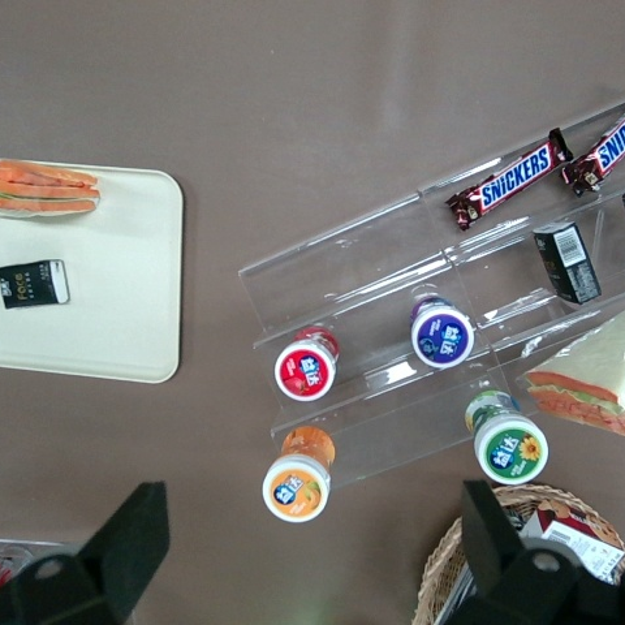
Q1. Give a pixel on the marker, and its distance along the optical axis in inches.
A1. marker not visible

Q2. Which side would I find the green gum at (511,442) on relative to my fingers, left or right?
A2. right

